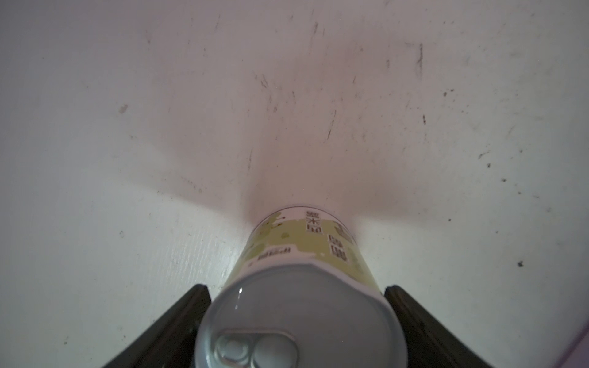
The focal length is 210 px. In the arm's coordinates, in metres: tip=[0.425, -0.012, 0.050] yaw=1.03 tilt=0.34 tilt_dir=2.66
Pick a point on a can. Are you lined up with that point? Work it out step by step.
Can: at (306, 248)
Spot straight below the gripper: (295, 297)
Offset right in the picture ≈ 0.004 m
Offset up in the picture ≈ 0.029 m
Picture right, in the arm's axes = (cos(yaw), sin(yaw)) = (cos(1.03), sin(1.03)) = (0.515, 0.857)
Picture up, in the arm's axes = (-sin(yaw), cos(yaw)) = (-0.857, 0.515)
Move = offset right · picture right + offset up · picture up = 0.004 · (0.515, 0.857) + 0.029 · (-0.857, 0.515) = (-0.023, 0.018) m
Goal = tip + move = (0.425, -0.012) + (-0.023, 0.018) = (0.402, 0.006) m
Length of the move = √((-0.023)² + 0.018²) = 0.029 m
Lined up (within 0.02 m)? 0.029 ≥ 0.02, so no
